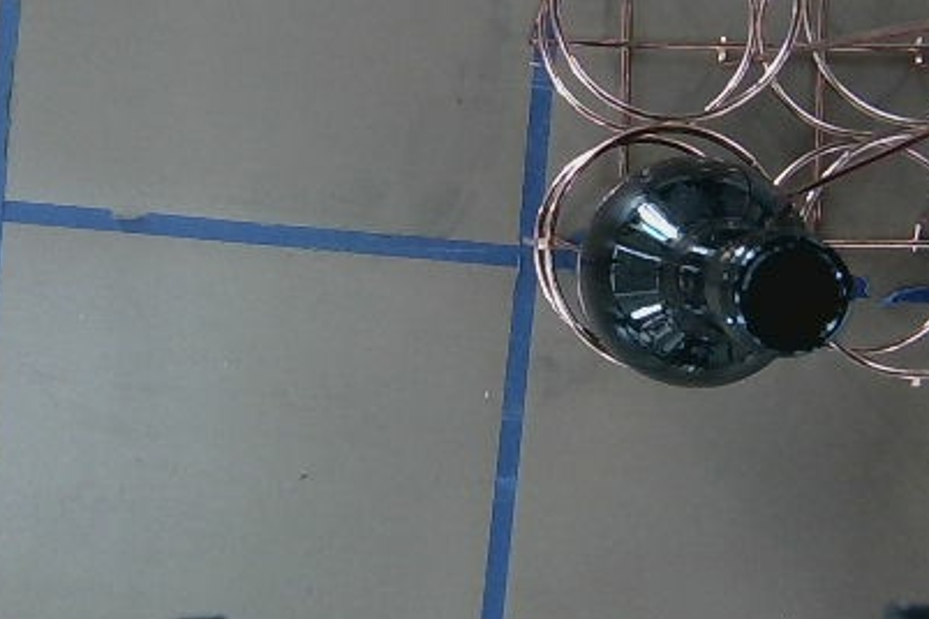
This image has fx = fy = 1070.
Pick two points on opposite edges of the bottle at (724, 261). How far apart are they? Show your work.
Real span ≈ 7.0 cm
Edge pixels: (617, 359), (788, 204)
Span in pixels = √((788 - 617)² + (359 - 204)²) = 231 px
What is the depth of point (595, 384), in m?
0.486
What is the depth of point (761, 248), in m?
0.232
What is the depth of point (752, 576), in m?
0.489
